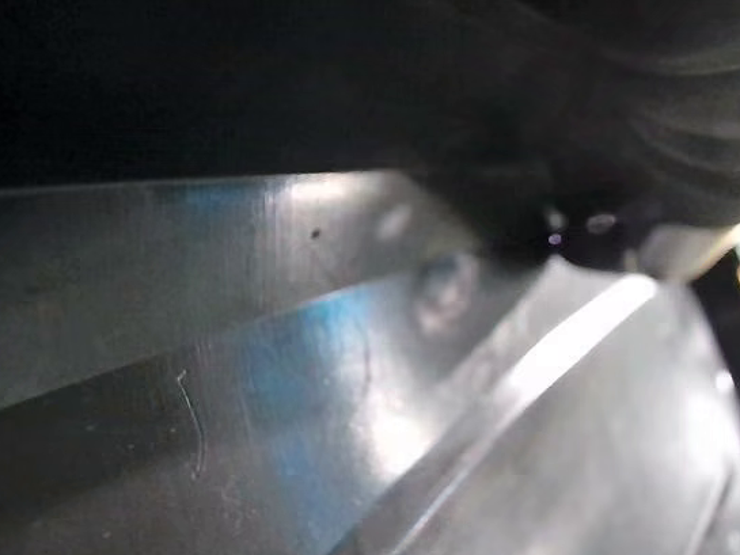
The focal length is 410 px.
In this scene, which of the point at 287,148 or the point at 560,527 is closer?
the point at 287,148

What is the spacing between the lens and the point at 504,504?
0.083 m

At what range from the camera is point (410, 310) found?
0.083m

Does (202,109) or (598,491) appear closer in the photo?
(202,109)

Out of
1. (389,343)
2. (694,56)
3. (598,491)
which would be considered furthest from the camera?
(598,491)

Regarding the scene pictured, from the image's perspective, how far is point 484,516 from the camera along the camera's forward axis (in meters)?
0.080

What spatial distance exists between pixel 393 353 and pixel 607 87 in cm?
5.6

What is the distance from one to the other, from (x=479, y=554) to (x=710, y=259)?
0.248ft

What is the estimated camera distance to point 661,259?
8.2 cm

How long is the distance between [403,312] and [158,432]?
45 mm

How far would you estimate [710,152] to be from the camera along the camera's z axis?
0.199 feet

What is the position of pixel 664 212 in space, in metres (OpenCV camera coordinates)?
(0.054, -0.012, 0.074)

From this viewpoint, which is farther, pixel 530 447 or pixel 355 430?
pixel 530 447

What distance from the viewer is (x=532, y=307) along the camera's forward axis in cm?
10.4

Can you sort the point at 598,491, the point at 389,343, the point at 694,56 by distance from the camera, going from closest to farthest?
the point at 694,56 → the point at 389,343 → the point at 598,491

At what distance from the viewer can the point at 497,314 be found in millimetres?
97

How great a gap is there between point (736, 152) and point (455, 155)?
4.3 cm

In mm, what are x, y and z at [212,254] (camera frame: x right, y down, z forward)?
(-23, -3, 63)

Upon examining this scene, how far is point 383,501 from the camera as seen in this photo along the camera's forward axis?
69 mm

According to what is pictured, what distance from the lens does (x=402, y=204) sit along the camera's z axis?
8.2 centimetres

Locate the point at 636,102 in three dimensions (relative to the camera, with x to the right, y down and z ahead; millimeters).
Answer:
(40, -26, 61)

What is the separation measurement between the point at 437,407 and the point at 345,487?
0.024 m
